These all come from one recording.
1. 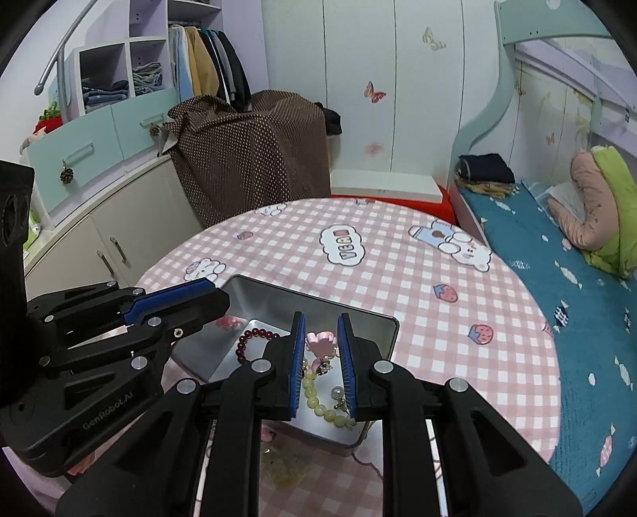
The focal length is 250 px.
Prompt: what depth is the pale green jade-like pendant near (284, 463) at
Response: 13.2cm

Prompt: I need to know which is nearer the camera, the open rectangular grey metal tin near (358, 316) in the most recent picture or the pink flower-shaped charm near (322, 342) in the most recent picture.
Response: The pink flower-shaped charm

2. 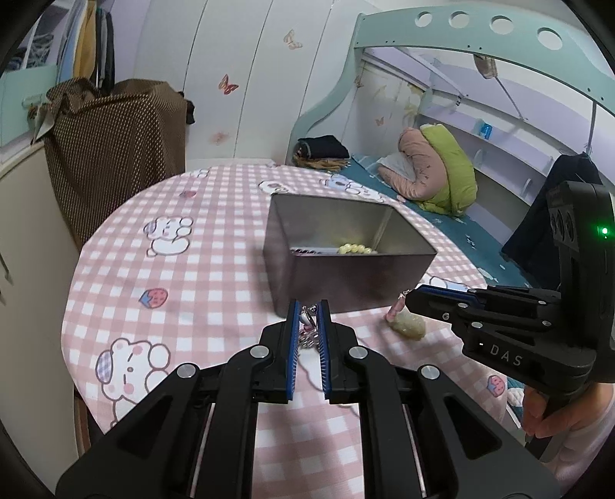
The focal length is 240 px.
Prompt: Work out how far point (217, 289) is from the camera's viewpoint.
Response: 19.6cm

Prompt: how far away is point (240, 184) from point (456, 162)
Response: 145.7cm

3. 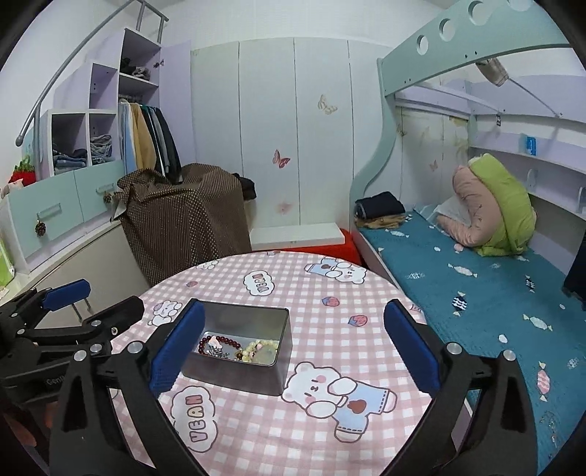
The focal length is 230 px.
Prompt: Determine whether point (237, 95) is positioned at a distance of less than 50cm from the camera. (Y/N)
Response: N

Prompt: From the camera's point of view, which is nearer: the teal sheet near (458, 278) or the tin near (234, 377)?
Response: The tin

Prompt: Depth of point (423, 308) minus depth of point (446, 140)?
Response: -70.3cm

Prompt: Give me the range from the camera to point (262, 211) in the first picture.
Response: 43.4cm

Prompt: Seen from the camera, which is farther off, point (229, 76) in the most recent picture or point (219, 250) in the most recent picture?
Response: Point (229, 76) in the most recent picture

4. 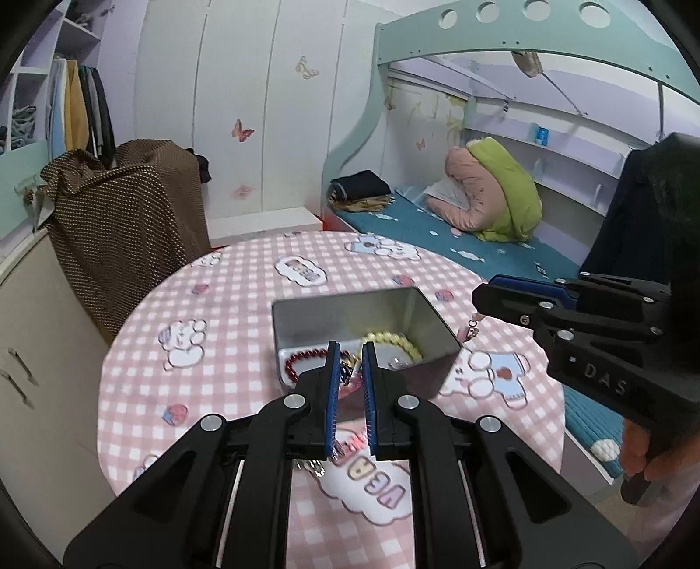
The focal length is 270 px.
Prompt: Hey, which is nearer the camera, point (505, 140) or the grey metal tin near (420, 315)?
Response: The grey metal tin near (420, 315)

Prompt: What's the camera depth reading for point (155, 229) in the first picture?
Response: 78.4cm

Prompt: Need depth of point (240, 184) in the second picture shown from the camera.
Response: 37.7cm

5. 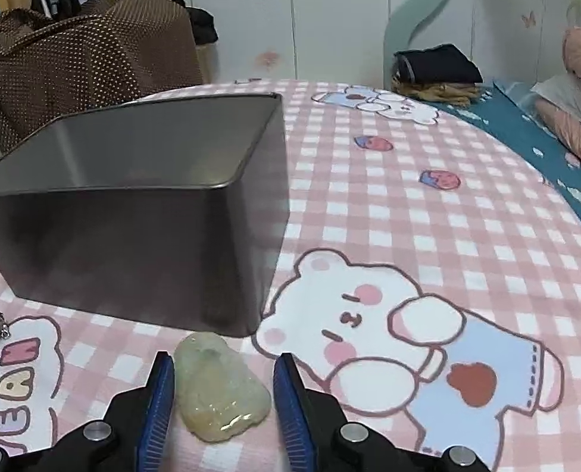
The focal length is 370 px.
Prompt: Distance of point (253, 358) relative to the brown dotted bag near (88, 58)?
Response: 80.5cm

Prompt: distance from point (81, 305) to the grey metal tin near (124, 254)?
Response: 5.5cm

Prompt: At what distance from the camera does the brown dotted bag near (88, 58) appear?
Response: 65.7cm

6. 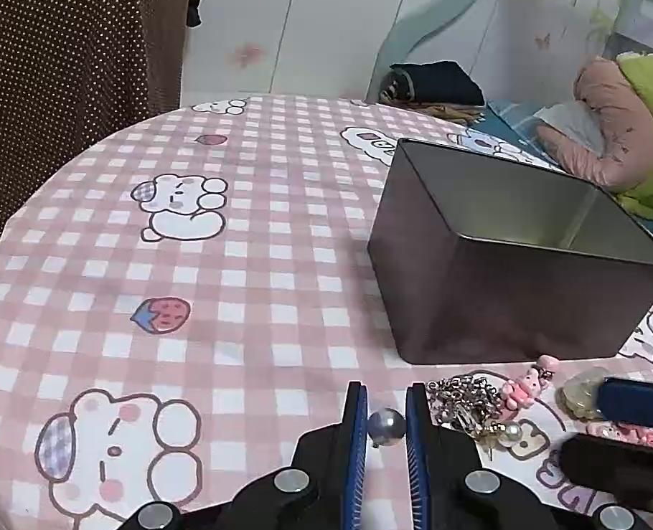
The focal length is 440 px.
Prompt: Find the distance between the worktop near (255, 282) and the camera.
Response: 21.5cm

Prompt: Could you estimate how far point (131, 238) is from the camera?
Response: 22.5cm

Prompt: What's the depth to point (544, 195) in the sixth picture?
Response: 25.0cm

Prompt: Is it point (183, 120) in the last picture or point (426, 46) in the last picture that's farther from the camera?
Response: Point (426, 46) in the last picture

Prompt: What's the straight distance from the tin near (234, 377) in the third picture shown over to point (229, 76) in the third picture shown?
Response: 170.9cm

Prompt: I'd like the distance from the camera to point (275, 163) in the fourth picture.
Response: 138.4cm

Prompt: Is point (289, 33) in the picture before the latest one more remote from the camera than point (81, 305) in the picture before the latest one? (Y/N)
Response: Y

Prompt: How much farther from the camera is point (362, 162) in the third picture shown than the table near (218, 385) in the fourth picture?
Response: 129.2cm

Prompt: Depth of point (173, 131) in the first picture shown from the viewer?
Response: 74.5cm

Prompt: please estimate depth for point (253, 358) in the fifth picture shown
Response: 13.3cm

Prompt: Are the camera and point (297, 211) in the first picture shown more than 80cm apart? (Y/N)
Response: N

